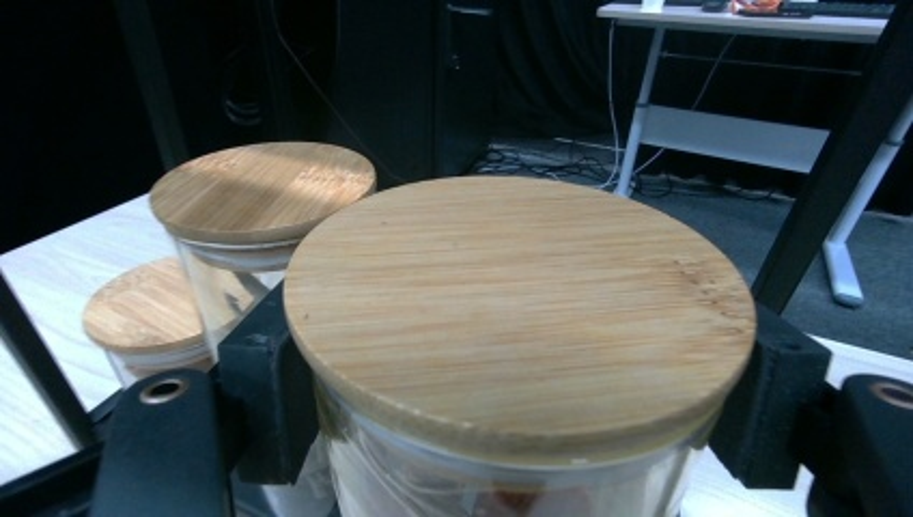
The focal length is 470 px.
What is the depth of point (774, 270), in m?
0.155
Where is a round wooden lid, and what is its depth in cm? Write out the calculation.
Location: (522, 317)
Edge pixels: (288, 308), (752, 333)
Apparent span = sqrt((752 - 288)^2 + (333 - 308)^2) = 465 px
Actual span ≈ 6.2 cm
Distance from the camera = focal length * actual span / apparent span = 470 * 6.2 / 465 = 6.3 cm
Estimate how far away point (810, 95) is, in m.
1.612
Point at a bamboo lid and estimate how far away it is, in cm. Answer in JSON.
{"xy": [141, 317], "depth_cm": 18.9}
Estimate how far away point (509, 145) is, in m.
2.286
